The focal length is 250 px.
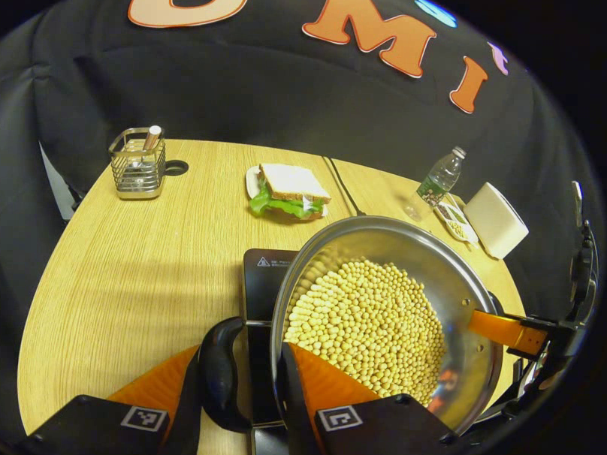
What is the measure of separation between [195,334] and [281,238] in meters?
0.16

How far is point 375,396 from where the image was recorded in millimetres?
69

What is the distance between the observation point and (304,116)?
500 mm

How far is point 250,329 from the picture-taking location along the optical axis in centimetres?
13.4

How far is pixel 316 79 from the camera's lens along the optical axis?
1.431 feet

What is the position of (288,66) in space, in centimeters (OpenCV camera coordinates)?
(0.0, -38.7, 40.3)

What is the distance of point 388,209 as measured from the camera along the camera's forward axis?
0.45 metres

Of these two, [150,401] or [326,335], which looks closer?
[150,401]

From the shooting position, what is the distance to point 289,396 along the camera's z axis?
0.240 feet

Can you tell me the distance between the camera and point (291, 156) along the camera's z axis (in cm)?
48.3

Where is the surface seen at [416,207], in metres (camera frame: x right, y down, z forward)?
(0.236, -0.049, 0.457)

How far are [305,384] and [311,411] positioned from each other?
0.02 m

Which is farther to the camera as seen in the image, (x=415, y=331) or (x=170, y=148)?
(x=170, y=148)

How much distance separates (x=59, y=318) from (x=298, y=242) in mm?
279

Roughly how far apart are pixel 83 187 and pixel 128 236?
58.9cm

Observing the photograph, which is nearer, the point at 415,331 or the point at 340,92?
the point at 415,331

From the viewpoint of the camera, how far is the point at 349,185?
1.533ft

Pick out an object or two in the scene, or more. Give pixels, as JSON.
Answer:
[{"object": "induction cooktop", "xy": [264, 274]}]
